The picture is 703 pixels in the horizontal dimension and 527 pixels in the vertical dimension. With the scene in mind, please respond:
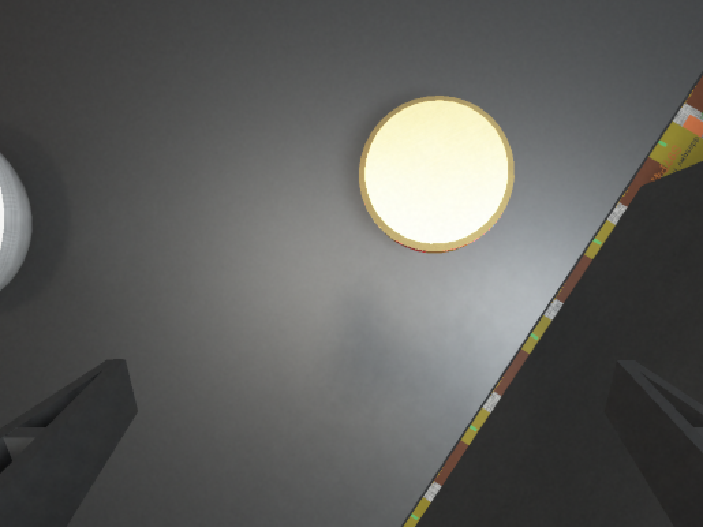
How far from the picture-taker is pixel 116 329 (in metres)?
0.329

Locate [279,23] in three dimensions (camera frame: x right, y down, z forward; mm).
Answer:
(-45, -149, 317)

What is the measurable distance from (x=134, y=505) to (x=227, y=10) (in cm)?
32.7

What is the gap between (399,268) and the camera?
0.992ft

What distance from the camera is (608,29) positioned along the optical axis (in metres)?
0.288

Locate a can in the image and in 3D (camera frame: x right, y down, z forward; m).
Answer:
[436, 174], at (0.046, -0.048, 0.266)

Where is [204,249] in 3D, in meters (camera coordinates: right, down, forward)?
(-0.094, -0.009, 0.321)

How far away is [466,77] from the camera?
11.78 inches

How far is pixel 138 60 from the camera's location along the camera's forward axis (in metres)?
0.331

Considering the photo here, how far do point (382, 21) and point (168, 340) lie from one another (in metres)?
0.243

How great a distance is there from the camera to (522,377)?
0.845 metres

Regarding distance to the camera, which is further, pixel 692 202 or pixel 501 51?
pixel 692 202

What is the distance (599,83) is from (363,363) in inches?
8.64

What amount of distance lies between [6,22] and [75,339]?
0.214 metres

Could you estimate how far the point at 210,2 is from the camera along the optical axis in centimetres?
32.4

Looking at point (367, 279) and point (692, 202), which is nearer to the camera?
point (367, 279)

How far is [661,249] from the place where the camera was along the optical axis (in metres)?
0.624
